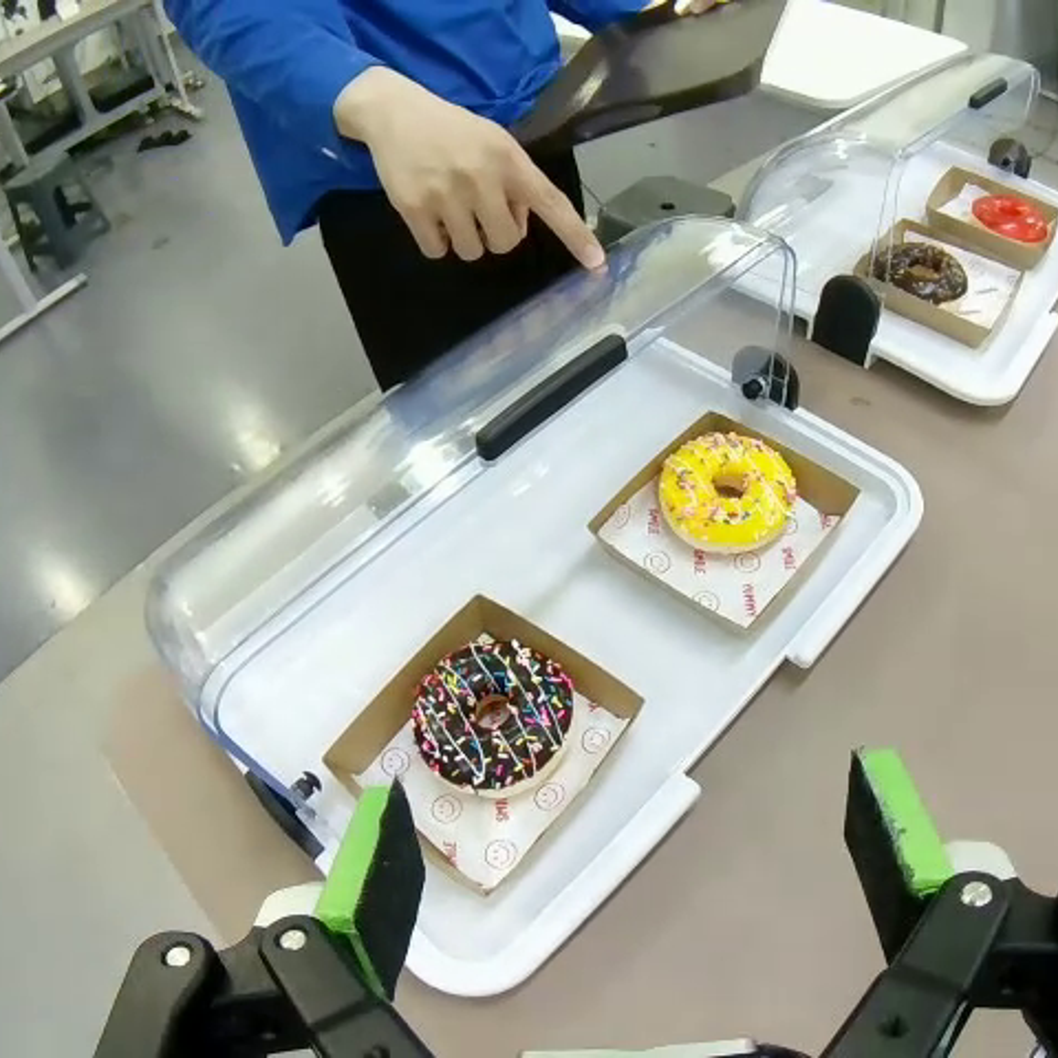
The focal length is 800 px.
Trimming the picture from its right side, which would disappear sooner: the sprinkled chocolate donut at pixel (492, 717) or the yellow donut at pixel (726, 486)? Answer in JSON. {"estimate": "the yellow donut"}
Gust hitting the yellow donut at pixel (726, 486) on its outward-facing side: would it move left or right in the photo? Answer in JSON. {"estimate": "left"}
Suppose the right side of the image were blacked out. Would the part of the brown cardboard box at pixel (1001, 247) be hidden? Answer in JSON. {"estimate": "yes"}
